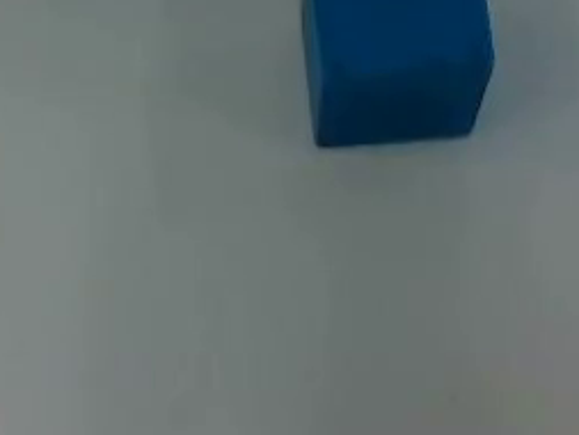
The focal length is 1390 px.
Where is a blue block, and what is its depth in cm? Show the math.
Pixel: (394, 30)
Edge pixels: (306, 40), (491, 24)
Span in the image = sqrt((491 - 306)**2 + (40 - 24)**2) = 186 px
Actual span ~ 5.3 cm
Depth = focal length * actual span / span in the image = 1390 * 5.3 / 186 = 39.6 cm
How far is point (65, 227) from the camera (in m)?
0.433
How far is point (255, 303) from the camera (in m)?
0.419
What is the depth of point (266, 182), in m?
0.435
